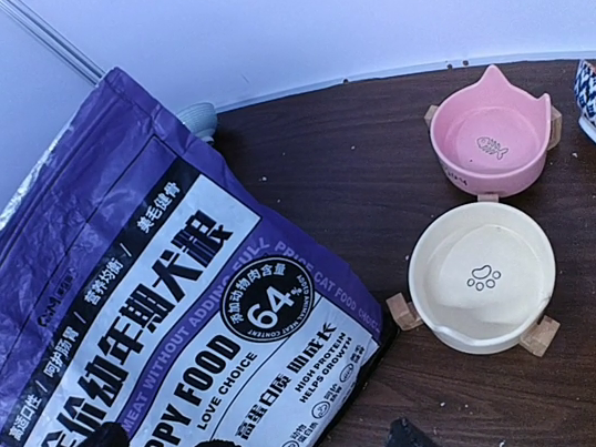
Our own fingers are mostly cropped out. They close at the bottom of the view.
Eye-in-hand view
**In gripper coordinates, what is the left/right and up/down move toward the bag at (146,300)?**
left: 6.3 centimetres, down: 3.0 centimetres

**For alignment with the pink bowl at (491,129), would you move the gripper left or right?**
right

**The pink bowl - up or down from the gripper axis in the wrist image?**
up

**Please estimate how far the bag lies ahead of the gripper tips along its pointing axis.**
12.1 centimetres

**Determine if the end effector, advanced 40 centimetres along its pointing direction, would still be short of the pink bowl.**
no

